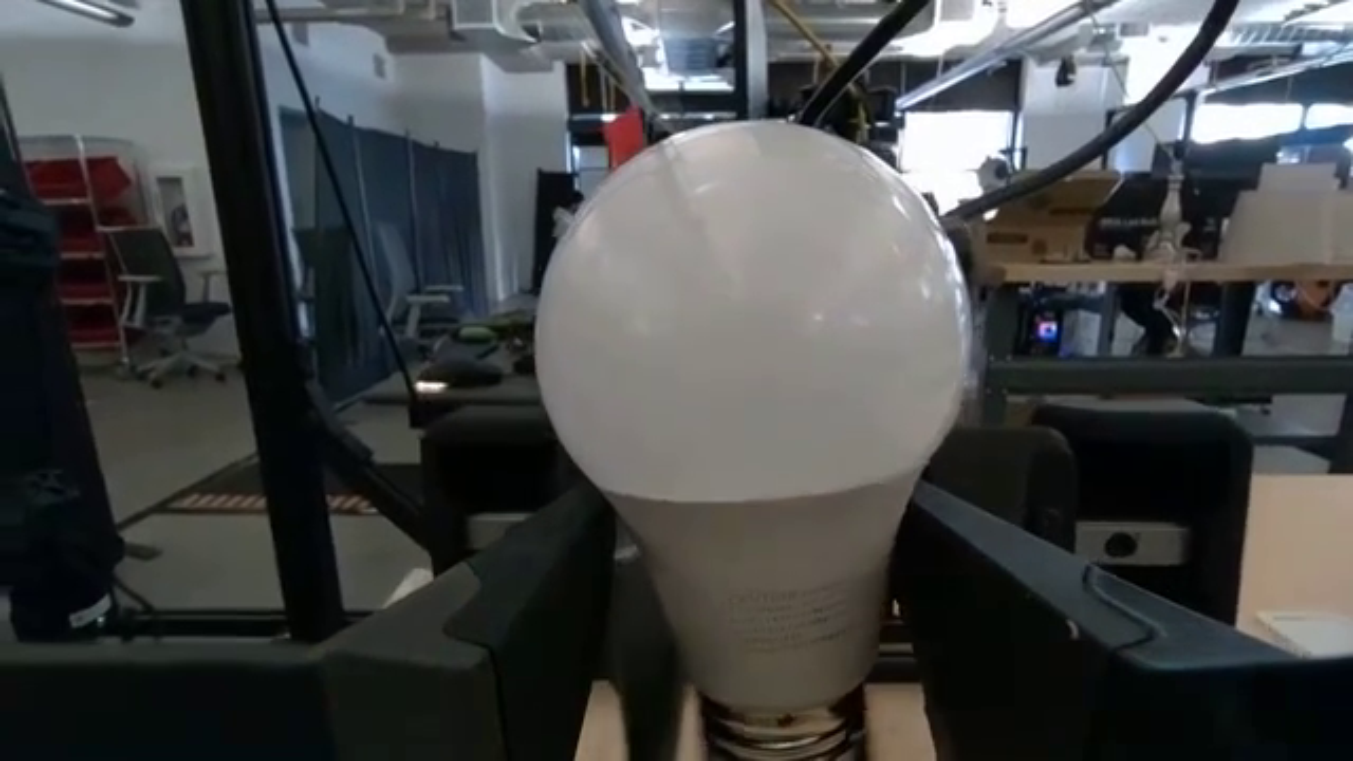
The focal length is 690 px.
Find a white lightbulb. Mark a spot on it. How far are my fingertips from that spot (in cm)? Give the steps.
Where the fingertips would meet: at (749, 498), depth ≈ 10.9 cm
White lightbulb: at (753, 316), depth ≈ 6.9 cm
Ahead = object depth - fingertip depth = 6.9 - 10.9 = -4.0 cm
Right of the fingertips ≈ -0.3 cm
Down from the fingertips ≈ -2.5 cm
Straight-line distance = √(ahead² + right² + down²) = √((-4.0)² + (-0.3)² + (-2.5)²) = 4.7 cm
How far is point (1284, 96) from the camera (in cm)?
455.6
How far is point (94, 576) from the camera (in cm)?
61.0
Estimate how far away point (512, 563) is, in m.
0.074
